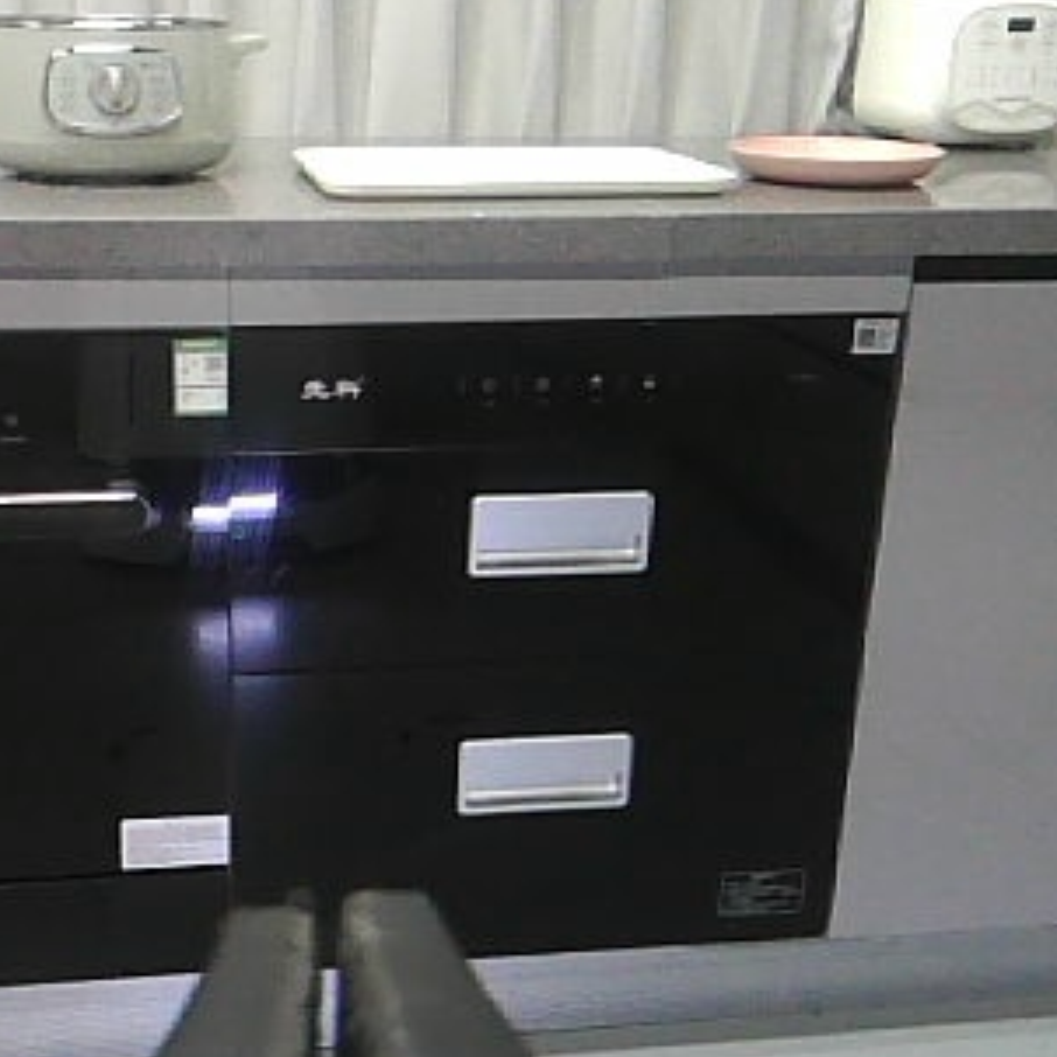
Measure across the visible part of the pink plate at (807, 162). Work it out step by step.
Actual span: about 17.5 cm
Edge pixels: (736, 162), (936, 162)
Apparent span = 936 - 736 = 200 px
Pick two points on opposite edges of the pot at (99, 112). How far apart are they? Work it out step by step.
Actual span: about 13.6 cm
Edge pixels: (99, 15), (99, 176)
Apparent span = 176 - 15 = 161 px
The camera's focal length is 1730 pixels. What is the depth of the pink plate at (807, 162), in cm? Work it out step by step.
Distance = focal length * actual span / apparent span = 1730 * 17.5 / 200 = 151.4 cm
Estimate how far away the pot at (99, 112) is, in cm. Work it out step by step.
Distance = focal length * actual span / apparent span = 1730 * 13.6 / 161 = 146.1 cm
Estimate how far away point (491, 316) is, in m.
1.439
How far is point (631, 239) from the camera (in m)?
1.422
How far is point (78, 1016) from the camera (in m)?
1.621
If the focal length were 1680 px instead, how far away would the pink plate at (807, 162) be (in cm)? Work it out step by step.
Distance = focal length * actual span / apparent span = 1680 * 17.5 / 200 = 147.0 cm
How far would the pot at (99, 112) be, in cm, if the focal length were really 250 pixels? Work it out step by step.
Distance = focal length * actual span / apparent span = 250 * 13.6 / 161 = 21.1 cm
